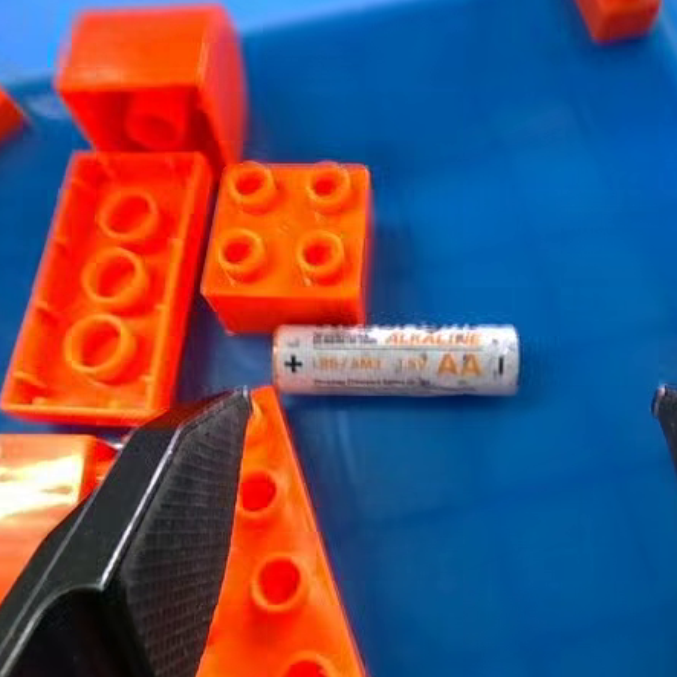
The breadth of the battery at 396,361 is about 1.4 centimeters.
